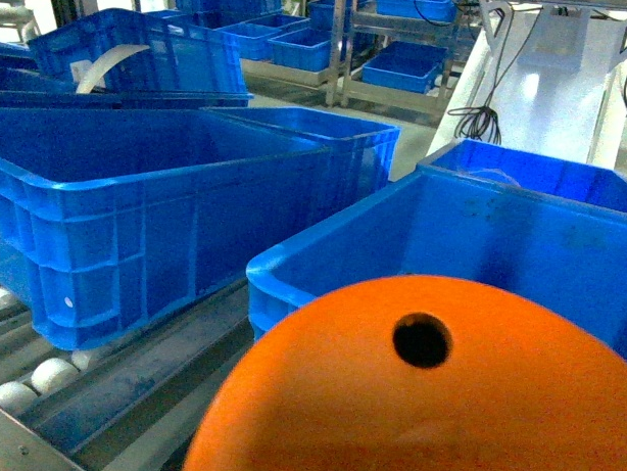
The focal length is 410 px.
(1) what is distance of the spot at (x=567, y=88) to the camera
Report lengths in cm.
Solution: 106.5 cm
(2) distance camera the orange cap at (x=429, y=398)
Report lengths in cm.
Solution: 7.2 cm
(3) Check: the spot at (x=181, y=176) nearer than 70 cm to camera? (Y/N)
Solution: Y
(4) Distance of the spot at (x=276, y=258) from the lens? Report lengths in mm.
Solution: 256 mm
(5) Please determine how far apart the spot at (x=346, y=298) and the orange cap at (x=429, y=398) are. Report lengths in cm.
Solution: 3.2 cm
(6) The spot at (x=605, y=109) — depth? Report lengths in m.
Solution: 1.087 m
